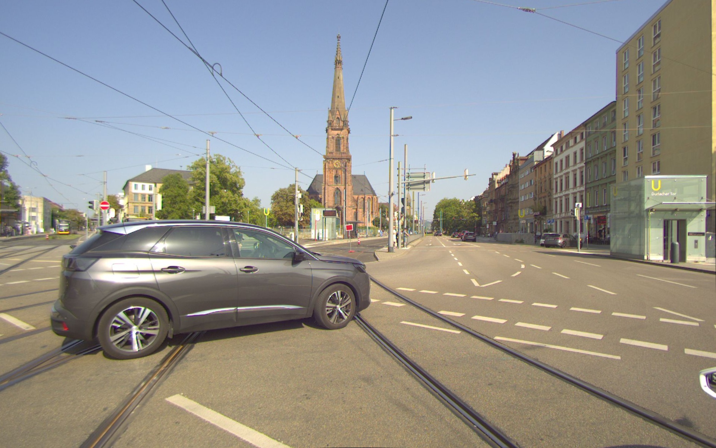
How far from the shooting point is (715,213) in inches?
1170

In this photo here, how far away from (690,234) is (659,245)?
1504mm

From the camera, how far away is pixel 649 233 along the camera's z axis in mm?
19152

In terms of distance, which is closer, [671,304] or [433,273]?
[671,304]

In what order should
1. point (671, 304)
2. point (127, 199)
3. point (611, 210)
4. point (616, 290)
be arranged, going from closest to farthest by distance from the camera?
1. point (127, 199)
2. point (671, 304)
3. point (616, 290)
4. point (611, 210)

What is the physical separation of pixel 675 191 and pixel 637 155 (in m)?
26.2

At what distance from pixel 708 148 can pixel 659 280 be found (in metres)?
30.1

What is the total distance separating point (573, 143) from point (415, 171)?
39857 millimetres

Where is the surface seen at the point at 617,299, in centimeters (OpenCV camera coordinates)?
(469, 128, 671)

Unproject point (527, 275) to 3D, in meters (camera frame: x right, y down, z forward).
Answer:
(4.40, 1.23, 9.68)

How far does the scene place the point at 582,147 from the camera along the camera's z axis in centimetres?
5384

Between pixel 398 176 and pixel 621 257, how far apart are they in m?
17.6

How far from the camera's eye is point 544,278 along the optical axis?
29.9 feet

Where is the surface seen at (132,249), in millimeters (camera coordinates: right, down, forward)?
(-2606, 254, 4200)

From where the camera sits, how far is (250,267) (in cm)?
481

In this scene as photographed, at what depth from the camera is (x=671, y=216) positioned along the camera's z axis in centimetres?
1937

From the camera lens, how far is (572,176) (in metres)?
58.3

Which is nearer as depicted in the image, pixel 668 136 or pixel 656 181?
pixel 656 181

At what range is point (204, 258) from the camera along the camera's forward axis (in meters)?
4.61

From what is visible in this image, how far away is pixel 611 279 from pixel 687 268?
588 cm

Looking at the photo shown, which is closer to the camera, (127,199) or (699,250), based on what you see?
(127,199)

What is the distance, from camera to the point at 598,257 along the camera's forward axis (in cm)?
1557

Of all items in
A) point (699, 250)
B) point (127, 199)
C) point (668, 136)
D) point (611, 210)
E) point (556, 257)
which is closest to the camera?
point (127, 199)
